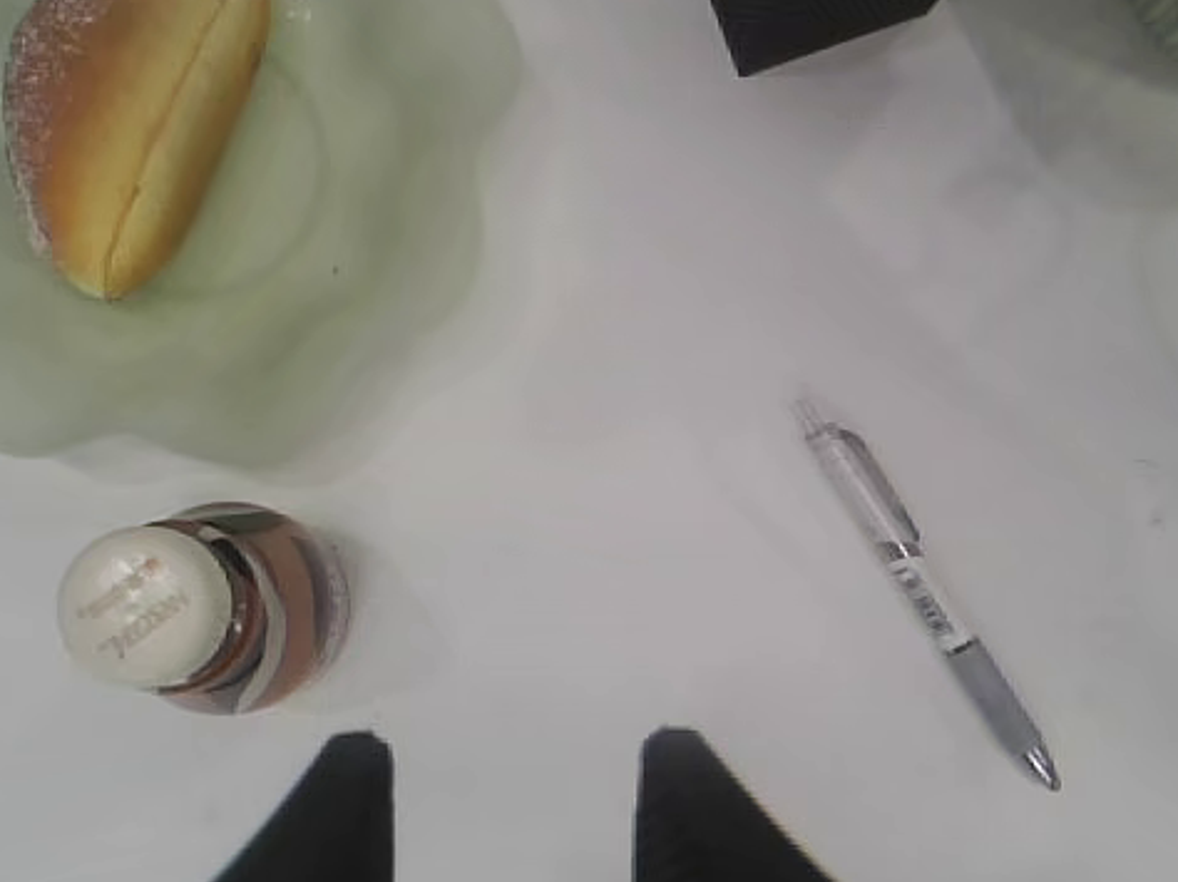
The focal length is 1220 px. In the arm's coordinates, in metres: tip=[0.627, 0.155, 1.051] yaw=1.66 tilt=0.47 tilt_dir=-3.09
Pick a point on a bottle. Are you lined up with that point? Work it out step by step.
Bottle: pixel (210, 607)
Spot straight below the gripper: (487, 680)
Gap right in the image ≈ -0.057 m
Gap up in the image ≈ 0.022 m
Image right, in the arm's axes = (cos(yaw), sin(yaw)) = (cos(1.66), sin(1.66)) = (-0.089, 0.996)
Image up, in the arm's axes = (-sin(yaw), cos(yaw)) = (-0.996, -0.089)
Move = gap right · image right + gap up · image up = -0.057 · (-0.089, 0.996) + 0.022 · (-0.996, -0.089) = (-0.017, -0.059) m
New position = tip + move = (0.627, 0.155) + (-0.017, -0.059) = (0.610, 0.096) m
Length of the move = √((-0.017)² + (-0.059)²) = 0.061 m
Lined up (within 0.02 m)? 0.061 ≥ 0.02, so no
